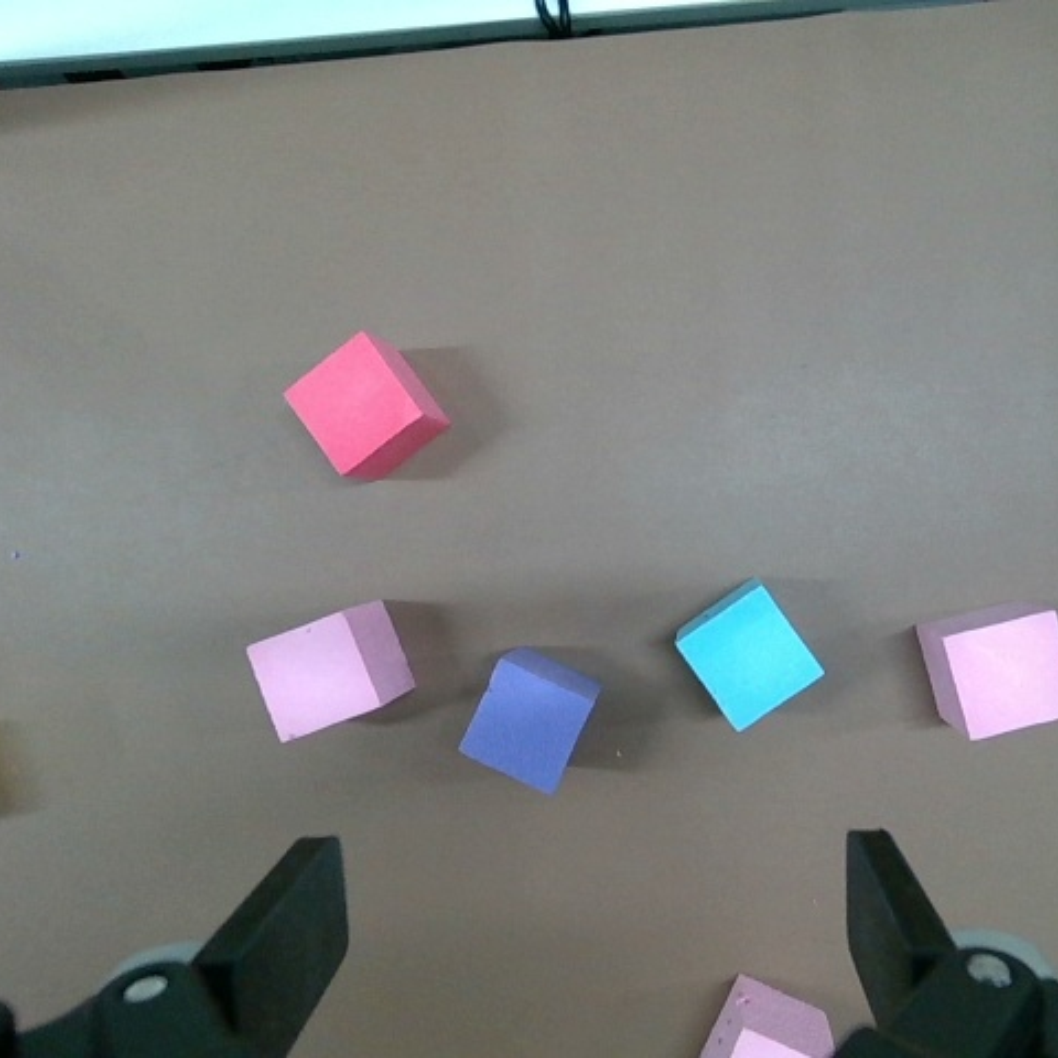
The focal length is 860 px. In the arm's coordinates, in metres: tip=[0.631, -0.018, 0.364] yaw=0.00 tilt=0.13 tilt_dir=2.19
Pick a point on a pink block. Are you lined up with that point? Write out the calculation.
Pink block: pixel (362, 402)
Where the gripper would land: (676, 626)
Error right in the image: about -0.173 m
Error up in the image: about 0.132 m
Image right, in the arm's axes = (cos(yaw), sin(yaw)) = (cos(0.00), sin(0.00)) = (1.000, 0.000)
Image up, in the arm's axes = (-sin(yaw), cos(yaw)) = (0.000, 1.000)
Move = error right * image right + error up * image up = -0.173 * (1.000, 0.000) + 0.132 * (0.000, 1.000) = (-0.173, 0.132) m
Goal = tip + move = (0.631, -0.018) + (-0.173, 0.132) = (0.458, 0.114) m
Distance to move = sqrt((-0.173)^2 + 0.132^2) = 0.218 m
Lined up (within 0.02 m)? 0.218 >= 0.02, so no
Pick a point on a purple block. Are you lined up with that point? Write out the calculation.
Purple block: pixel (538, 704)
Where the gripper would land: (676, 626)
Error right in the image: about -0.075 m
Error up in the image: about -0.038 m
Image right, in the arm's axes = (cos(yaw), sin(yaw)) = (cos(0.00), sin(0.00)) = (1.000, 0.000)
Image up, in the arm's axes = (-sin(yaw), cos(yaw)) = (0.000, 1.000)
Move = error right * image right + error up * image up = -0.075 * (1.000, 0.000) + (-0.038) * (0.000, 1.000) = (-0.075, -0.038) m
Goal = tip + move = (0.631, -0.018) + (-0.075, -0.038) = (0.556, -0.056) m
Distance to move = sqrt((-0.075)^2 + (-0.038)^2) = 0.084 m
Lined up (within 0.02 m)? 0.084 >= 0.02, so no
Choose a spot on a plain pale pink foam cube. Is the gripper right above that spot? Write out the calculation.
Plain pale pink foam cube: pixel (997, 662)
Where the gripper would land: (676, 626)
Error right in the image: about 0.176 m
Error up in the image: about -0.015 m
Image right, in the arm's axes = (cos(yaw), sin(yaw)) = (cos(0.00), sin(0.00)) = (1.000, 0.000)
Image up, in the arm's axes = (-sin(yaw), cos(yaw)) = (0.000, 1.000)
Move = error right * image right + error up * image up = 0.176 * (1.000, 0.000) + (-0.015) * (0.000, 1.000) = (0.176, -0.015) m
Goal = tip + move = (0.631, -0.018) + (0.176, -0.015) = (0.807, -0.033) m
Distance to move = sqrt(0.176^2 + (-0.015)^2) = 0.177 m
Lined up (within 0.02 m)? 0.177 >= 0.02, so no
